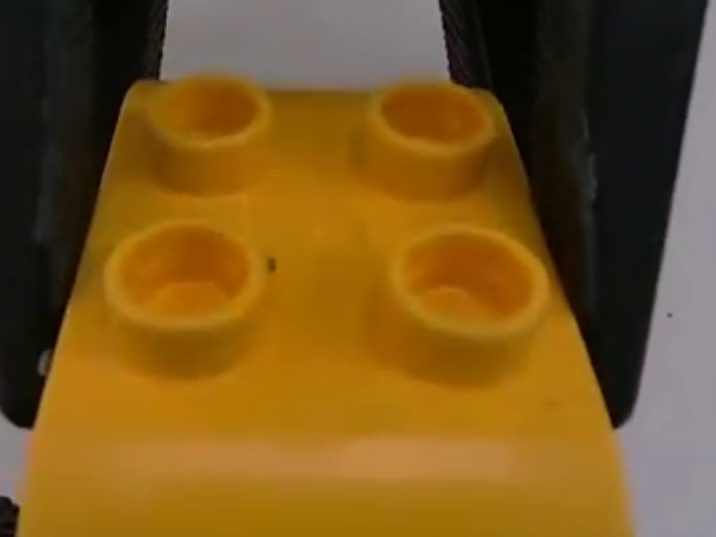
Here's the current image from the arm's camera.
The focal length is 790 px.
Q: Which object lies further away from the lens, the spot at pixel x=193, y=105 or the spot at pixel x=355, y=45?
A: The spot at pixel x=355, y=45
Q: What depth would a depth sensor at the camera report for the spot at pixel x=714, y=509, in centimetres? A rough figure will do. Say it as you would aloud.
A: Twelve centimetres
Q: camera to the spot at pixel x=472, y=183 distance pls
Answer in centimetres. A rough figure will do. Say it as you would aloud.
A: Seven centimetres
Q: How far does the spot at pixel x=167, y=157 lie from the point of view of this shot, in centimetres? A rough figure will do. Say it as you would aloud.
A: Six centimetres
